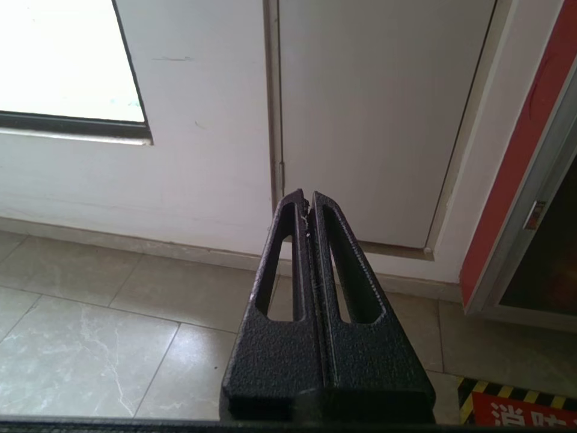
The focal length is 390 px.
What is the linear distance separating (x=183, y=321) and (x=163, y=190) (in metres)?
0.469

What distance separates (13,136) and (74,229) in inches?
17.09

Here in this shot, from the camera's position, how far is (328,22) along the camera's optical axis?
3.200 feet

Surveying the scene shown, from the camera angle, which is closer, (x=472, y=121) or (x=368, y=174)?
(x=472, y=121)

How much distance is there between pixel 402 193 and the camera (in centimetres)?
123.6

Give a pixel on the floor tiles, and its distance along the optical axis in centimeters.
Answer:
(38, 337), 131.4 centimeters

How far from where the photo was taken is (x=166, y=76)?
110.9 centimetres

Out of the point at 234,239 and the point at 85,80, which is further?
the point at 234,239

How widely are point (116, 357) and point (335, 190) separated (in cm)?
90.2

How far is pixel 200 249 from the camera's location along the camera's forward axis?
152.5 centimetres

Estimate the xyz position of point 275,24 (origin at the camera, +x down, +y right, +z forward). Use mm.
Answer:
(-490, -35, 1003)

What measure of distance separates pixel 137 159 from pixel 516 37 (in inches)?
44.46

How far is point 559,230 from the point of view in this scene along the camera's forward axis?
0.960m

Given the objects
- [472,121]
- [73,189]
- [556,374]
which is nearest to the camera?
[472,121]

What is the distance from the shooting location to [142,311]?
1389 millimetres

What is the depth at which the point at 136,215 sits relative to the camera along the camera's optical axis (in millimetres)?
1492

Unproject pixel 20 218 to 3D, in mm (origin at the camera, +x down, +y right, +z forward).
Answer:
(9, -1183, 1659)

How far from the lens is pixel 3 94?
134.7 centimetres
